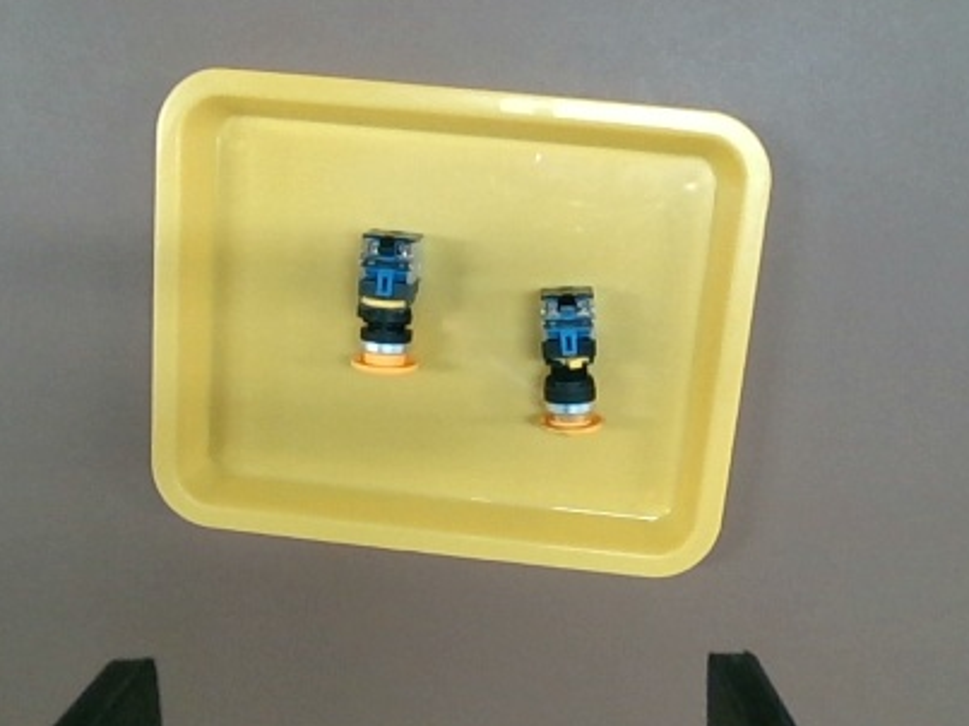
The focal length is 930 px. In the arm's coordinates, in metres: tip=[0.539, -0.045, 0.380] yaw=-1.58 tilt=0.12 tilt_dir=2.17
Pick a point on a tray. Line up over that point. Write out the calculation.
Tray: at (638, 203)
Where the gripper would land: (534, 316)
Error right in the image ~ 0.058 m
Error up in the image ~ 0.066 m
Image right, in the arm's axes = (cos(yaw), sin(yaw)) = (cos(-1.58), sin(-1.58)) = (-0.009, -1.000)
Image up, in the arm's axes = (-sin(yaw), cos(yaw)) = (1.000, -0.009)
Move = error right * image right + error up * image up = 0.058 * (-0.009, -1.000) + 0.066 * (1.000, -0.009) = (0.065, -0.059) m
Goal = tip + move = (0.539, -0.045) + (0.065, -0.059) = (0.604, -0.104) m
Distance to move = sqrt(0.065**2 + (-0.059)**2) = 0.088 m
Lined up already (within 0.02 m)? 0.088 >= 0.02, so no
